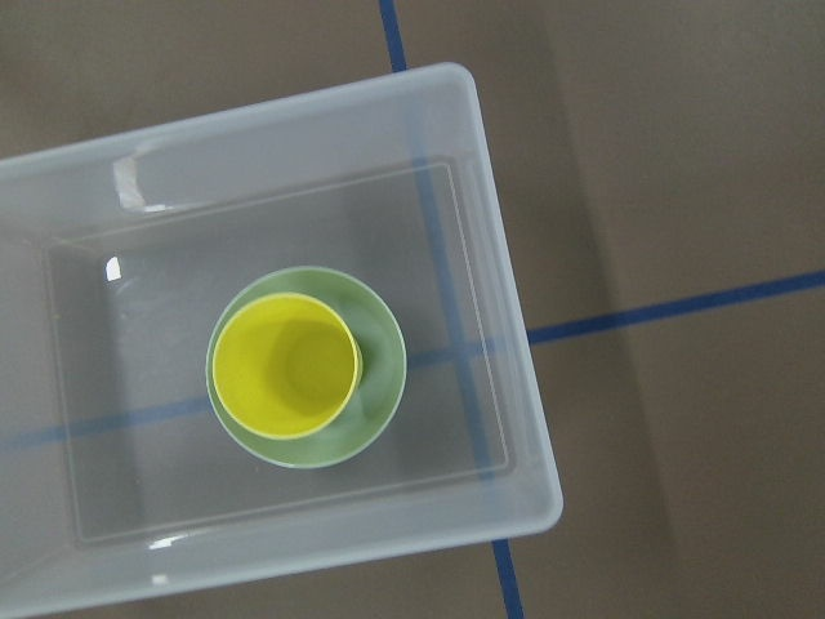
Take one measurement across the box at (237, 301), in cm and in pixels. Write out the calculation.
True size ≈ 23.3 cm
Opposite edges: (207, 116), (283, 572)
Apparent size = √((283 - 207)² + (572 - 116)²) = 462 px
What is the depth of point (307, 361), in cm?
39.0
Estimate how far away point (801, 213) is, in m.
0.380
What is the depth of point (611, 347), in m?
0.381
